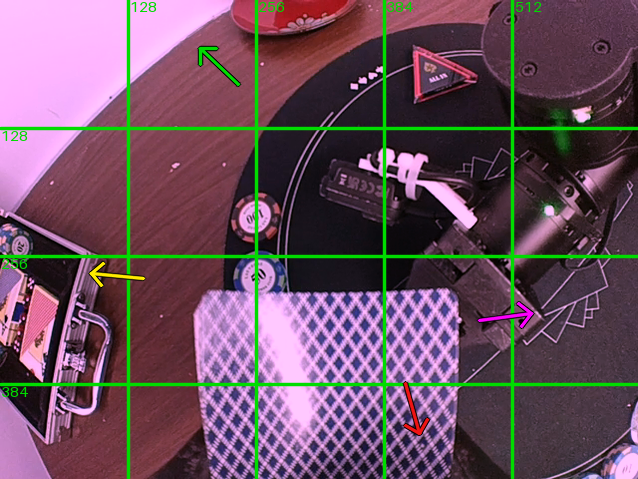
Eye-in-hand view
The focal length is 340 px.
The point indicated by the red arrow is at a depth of 64 millimetres.
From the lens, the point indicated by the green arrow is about 338 millimetres away.
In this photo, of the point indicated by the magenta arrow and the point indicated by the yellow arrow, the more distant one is the point indicated by the yellow arrow.
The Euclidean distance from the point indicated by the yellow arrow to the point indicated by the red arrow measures 317 millimetres.
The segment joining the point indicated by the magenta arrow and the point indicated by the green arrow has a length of 423 millimetres.
